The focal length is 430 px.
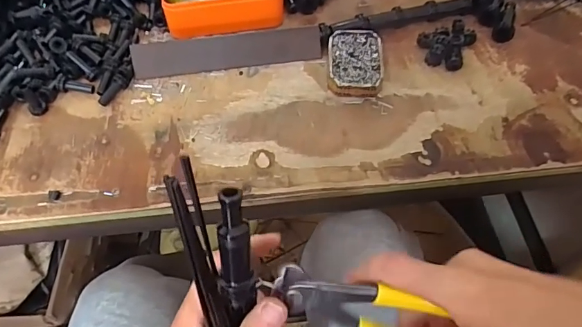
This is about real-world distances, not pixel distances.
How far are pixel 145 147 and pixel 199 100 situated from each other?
82 mm

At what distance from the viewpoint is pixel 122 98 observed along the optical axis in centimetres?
47.8

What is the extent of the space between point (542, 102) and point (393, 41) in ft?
0.586

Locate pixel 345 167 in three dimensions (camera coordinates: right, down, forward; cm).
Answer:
(5.5, 0.4, 43.5)

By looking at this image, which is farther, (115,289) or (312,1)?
(312,1)

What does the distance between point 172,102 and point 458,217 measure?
99.8cm

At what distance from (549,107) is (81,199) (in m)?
0.496

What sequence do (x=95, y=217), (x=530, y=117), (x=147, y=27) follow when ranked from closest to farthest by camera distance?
(x=95, y=217), (x=530, y=117), (x=147, y=27)

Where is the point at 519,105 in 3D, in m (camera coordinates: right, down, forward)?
(0.249, -0.063, 0.469)

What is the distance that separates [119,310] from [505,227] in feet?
3.126

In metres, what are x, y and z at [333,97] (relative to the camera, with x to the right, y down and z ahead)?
(0.048, -0.074, 0.482)

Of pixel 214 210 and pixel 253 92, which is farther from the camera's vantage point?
pixel 253 92

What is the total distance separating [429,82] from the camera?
49.1cm

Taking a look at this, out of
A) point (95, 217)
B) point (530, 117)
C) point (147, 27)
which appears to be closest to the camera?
point (95, 217)

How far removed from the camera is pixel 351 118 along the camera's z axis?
1.537ft

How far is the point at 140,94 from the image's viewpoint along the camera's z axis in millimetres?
483

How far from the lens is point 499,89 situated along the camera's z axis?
47.9 centimetres

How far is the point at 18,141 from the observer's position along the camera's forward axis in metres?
0.448

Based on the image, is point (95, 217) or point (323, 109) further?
point (323, 109)

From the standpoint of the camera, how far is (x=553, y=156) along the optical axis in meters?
0.430

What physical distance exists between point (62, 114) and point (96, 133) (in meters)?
0.048

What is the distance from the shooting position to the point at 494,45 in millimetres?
518

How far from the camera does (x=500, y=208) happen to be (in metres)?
1.072
